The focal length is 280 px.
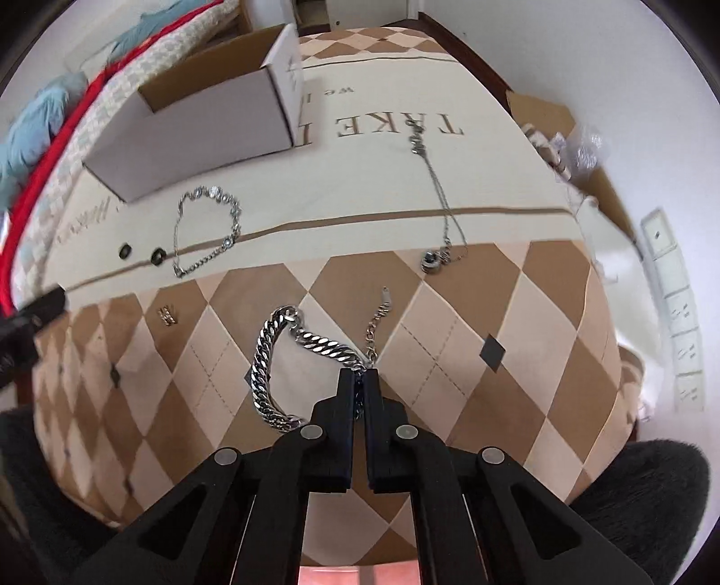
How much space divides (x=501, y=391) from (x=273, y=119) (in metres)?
0.211

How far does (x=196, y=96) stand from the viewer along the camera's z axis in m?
0.111

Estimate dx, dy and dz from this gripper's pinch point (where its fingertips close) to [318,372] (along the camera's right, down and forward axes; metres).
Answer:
(-0.021, -0.004, 0.003)

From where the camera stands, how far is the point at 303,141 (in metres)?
0.176

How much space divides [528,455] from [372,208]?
0.166 meters

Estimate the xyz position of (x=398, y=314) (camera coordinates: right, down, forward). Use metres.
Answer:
(0.020, 0.004, 0.138)

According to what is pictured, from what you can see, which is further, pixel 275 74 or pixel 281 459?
pixel 275 74

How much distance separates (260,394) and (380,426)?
75 mm

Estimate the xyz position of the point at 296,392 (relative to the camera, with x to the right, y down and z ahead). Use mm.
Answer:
(-31, 43, 131)

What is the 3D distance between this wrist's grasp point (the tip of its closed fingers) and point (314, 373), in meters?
0.023

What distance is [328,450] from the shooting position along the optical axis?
0.245ft

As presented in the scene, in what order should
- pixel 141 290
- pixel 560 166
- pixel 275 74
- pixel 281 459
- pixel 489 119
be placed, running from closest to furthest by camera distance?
pixel 281 459
pixel 275 74
pixel 141 290
pixel 489 119
pixel 560 166

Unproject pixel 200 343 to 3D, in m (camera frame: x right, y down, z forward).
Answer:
(-0.091, 0.022, 0.140)

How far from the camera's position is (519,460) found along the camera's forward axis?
112mm

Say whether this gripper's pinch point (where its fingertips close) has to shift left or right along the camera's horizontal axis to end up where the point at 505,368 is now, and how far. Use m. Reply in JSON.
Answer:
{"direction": "right", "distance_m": 0.074}

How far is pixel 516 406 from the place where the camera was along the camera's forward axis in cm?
12.0

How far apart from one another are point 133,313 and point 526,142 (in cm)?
33.1

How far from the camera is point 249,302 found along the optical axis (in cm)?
14.5

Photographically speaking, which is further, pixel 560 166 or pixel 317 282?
pixel 560 166

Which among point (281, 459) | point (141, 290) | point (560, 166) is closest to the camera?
point (281, 459)

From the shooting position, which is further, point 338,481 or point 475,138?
point 475,138

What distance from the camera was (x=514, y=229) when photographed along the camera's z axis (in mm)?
147

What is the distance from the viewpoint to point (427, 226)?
15.0 cm

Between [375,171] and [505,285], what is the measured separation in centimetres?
10.6

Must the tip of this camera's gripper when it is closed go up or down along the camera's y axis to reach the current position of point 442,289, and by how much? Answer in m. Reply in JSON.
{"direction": "up", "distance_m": 0.045}

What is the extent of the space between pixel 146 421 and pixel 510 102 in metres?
0.840

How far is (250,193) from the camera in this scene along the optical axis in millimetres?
166
